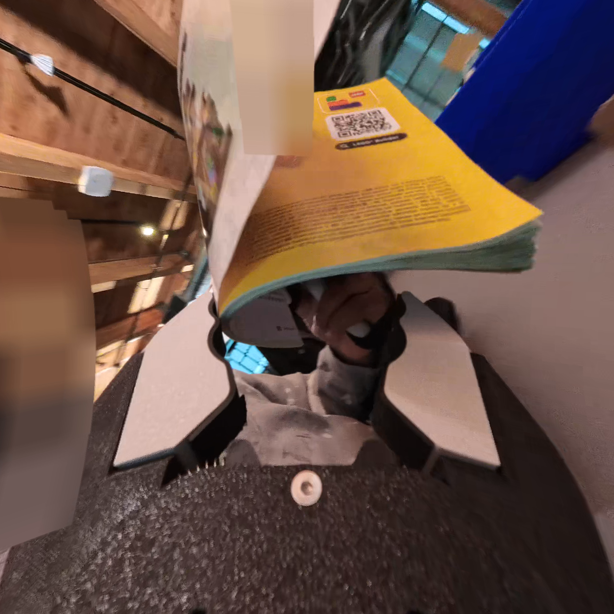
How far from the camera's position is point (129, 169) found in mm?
2847

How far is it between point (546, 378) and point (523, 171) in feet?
0.98

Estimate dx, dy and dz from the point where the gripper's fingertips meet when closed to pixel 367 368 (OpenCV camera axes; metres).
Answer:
(0.065, 0.075, 0.135)

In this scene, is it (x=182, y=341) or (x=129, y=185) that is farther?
(x=129, y=185)

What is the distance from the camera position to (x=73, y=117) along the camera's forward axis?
2200 mm

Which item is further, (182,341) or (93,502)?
(182,341)

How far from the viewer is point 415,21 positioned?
493.0cm

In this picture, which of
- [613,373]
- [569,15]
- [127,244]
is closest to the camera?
[613,373]

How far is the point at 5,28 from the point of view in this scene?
5.343 ft

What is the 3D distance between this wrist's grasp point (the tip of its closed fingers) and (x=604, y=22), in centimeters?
35.2

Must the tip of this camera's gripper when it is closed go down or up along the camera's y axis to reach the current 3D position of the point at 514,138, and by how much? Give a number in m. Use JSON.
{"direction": "up", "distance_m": 0.192}

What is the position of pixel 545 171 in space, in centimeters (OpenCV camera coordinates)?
(29.7, -16.9, 32.1)

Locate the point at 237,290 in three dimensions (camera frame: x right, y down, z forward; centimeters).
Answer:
(-2.5, -0.6, 9.4)

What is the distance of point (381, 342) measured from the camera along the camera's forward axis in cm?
22.1

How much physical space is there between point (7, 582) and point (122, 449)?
2.2cm

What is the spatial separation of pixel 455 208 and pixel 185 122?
0.390ft

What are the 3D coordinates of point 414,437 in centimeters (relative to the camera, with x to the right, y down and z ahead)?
(2.7, 3.2, 6.3)

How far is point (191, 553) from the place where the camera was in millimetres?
42

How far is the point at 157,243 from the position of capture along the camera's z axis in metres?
3.95

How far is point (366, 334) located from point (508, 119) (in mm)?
310

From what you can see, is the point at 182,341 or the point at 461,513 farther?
the point at 182,341

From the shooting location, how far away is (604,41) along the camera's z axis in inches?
8.93

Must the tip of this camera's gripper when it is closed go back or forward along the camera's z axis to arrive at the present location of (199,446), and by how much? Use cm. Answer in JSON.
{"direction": "back", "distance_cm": 8.0}

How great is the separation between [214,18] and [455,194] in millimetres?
96

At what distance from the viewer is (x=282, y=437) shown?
0.26 meters

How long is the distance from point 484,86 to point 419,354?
0.36m

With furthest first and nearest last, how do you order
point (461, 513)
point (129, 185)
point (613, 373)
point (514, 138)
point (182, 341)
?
point (129, 185) → point (514, 138) → point (613, 373) → point (182, 341) → point (461, 513)
